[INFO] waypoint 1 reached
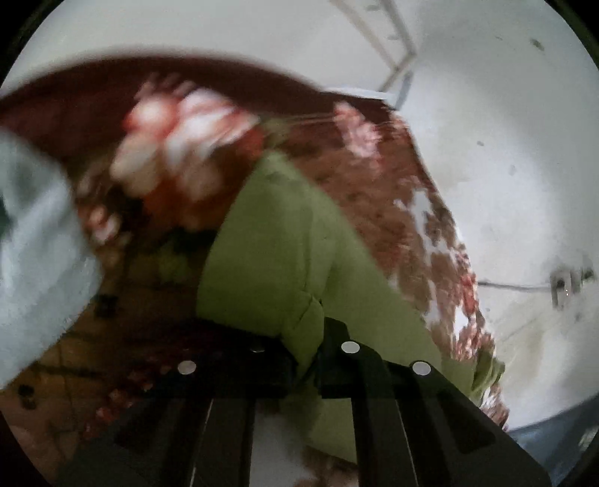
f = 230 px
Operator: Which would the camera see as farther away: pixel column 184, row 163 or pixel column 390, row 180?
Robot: pixel column 390, row 180
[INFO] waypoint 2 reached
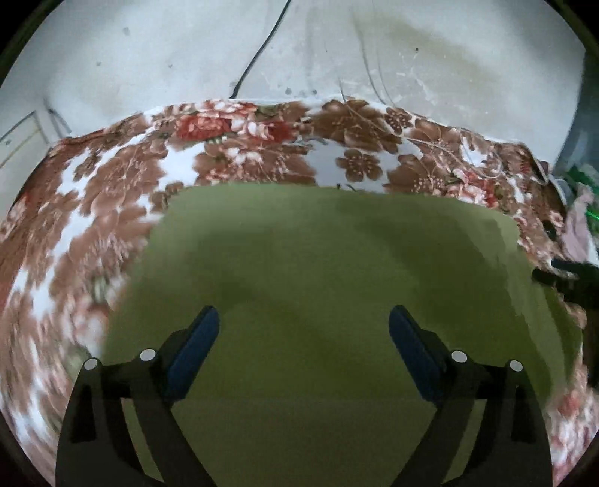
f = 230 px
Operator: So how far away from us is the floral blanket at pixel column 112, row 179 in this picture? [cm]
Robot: 32.1
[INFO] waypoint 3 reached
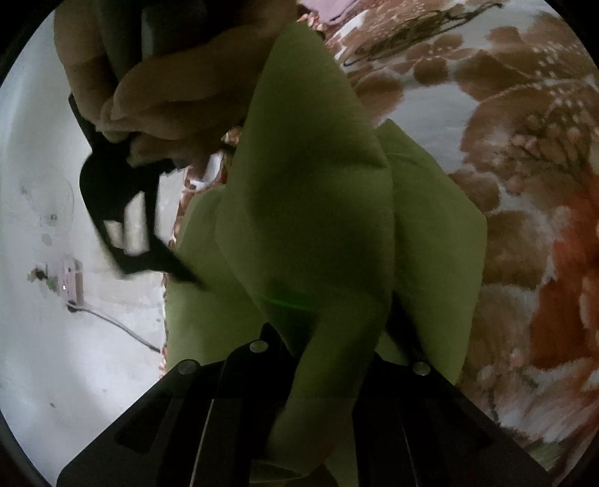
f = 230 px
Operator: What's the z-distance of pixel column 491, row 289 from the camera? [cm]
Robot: 7.8
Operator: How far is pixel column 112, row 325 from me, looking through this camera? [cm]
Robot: 56.6
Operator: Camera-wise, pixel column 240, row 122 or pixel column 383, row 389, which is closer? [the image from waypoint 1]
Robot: pixel column 383, row 389
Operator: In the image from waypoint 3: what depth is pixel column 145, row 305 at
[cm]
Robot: 63.0
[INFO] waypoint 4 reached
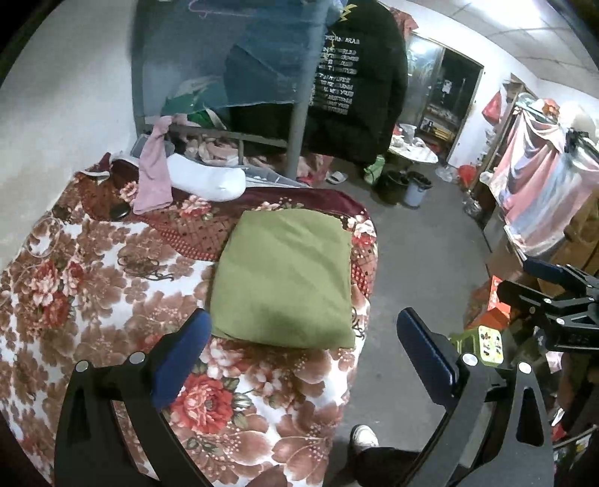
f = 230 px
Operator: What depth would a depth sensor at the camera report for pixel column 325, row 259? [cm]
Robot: 59.1
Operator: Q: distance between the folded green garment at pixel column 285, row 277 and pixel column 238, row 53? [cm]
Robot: 79.0
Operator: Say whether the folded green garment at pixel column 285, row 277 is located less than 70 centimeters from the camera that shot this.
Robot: yes
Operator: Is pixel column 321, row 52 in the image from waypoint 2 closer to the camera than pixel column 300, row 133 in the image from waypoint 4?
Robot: yes
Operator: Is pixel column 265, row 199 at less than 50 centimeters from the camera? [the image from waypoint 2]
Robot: yes
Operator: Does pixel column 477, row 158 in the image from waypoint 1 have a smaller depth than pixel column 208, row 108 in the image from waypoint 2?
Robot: no
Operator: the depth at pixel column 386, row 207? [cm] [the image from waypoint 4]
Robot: 210.5
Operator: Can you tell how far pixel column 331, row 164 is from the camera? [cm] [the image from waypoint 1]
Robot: 25.4
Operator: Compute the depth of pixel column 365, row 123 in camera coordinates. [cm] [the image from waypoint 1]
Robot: 38.9
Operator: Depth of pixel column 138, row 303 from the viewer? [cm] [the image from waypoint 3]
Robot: 61.5
